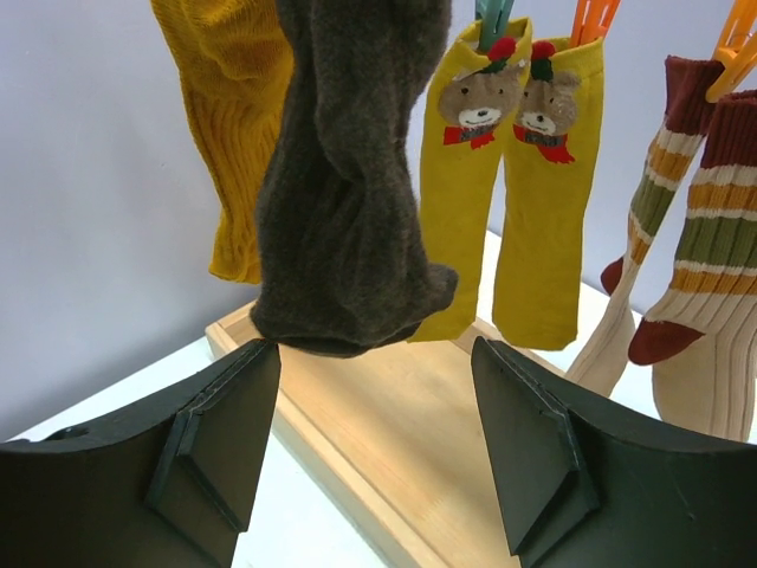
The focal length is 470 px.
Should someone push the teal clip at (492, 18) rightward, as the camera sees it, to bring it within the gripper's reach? no
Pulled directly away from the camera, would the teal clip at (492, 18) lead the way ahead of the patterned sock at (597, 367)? no
